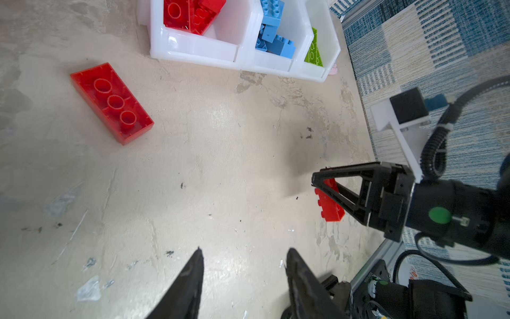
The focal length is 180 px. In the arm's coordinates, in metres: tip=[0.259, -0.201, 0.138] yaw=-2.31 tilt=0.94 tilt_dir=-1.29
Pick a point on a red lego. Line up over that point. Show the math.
Red lego: pixel (98, 83)
Spot straight below the gripper: (173, 235)
Error right in the image: about -0.085 m
Error up in the image: about 0.126 m
Image right, in the arm's axes = (cos(yaw), sin(yaw)) = (cos(-2.31), sin(-2.31)) = (-0.674, -0.739)
Image up, in the arm's axes = (-sin(yaw), cos(yaw)) = (0.739, -0.674)
Move = error right * image right + error up * image up = -0.085 * (-0.674, -0.739) + 0.126 * (0.739, -0.674) = (0.150, -0.022) m
New position = tip + move = (0.259, -0.201) + (0.150, -0.022) = (0.409, -0.223) m
Distance to move = sqrt(0.150^2 + (-0.022)^2) = 0.152 m
Lined up to begin with (within 0.02 m)? 0.152 >= 0.02, so no
